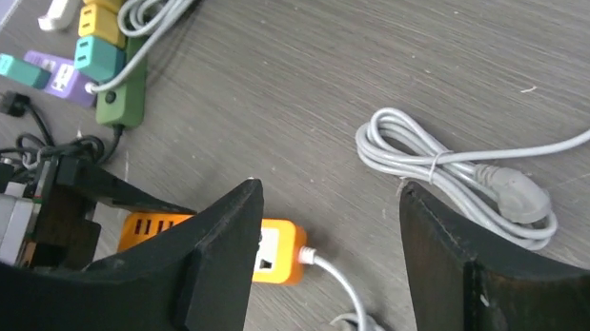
### Estimate the straight-line distance from the gripper tips to the green power strip at pixel (121, 101). A rough figure will do.
42 cm.

